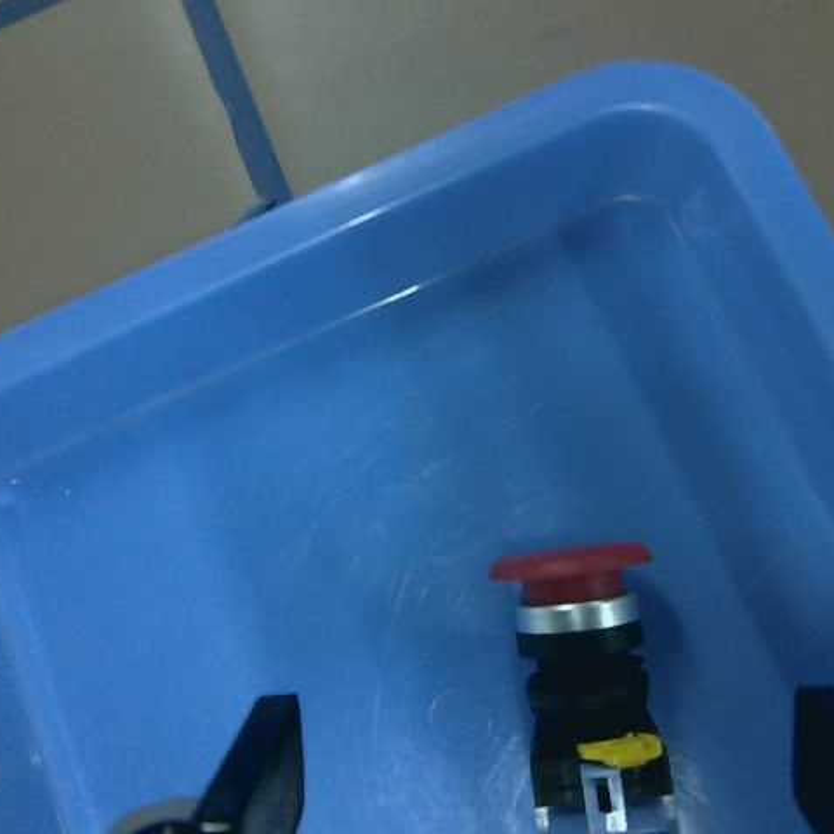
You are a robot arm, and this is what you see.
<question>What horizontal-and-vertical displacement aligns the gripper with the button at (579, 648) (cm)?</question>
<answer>1 right, then 1 up</answer>
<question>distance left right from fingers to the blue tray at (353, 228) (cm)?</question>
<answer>4 left</answer>
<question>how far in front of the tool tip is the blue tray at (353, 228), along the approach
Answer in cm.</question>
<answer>5</answer>
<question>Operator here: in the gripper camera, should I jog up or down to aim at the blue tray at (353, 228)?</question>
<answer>up</answer>
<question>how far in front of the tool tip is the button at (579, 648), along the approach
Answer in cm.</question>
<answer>2</answer>
